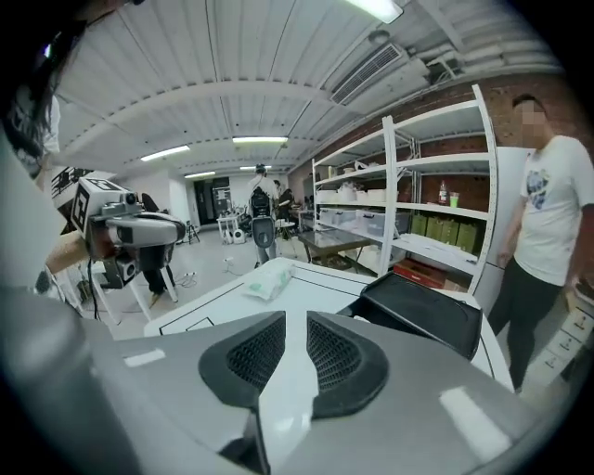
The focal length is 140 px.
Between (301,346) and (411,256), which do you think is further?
(411,256)

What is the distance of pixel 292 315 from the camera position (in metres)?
0.334

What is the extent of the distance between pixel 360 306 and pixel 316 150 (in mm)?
4510

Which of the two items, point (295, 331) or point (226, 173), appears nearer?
point (295, 331)

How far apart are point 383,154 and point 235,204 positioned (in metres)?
5.501

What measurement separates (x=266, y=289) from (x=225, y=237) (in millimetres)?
3977

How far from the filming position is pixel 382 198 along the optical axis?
1.512 m

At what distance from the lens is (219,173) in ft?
16.696

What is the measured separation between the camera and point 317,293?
1.364 feet

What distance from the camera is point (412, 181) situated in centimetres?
151.6

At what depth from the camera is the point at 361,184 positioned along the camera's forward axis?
245.2 centimetres

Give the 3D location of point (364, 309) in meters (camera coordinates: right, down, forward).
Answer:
(0.156, 0.156, 0.286)

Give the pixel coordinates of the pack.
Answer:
(269, 279)

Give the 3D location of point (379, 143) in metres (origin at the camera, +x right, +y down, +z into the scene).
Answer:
(1.176, -1.390, 1.586)

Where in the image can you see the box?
(422, 311)

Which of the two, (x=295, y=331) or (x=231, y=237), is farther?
(x=231, y=237)

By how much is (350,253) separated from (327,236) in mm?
735

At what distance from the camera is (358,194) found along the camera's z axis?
1899 mm

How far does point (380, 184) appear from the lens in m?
2.109
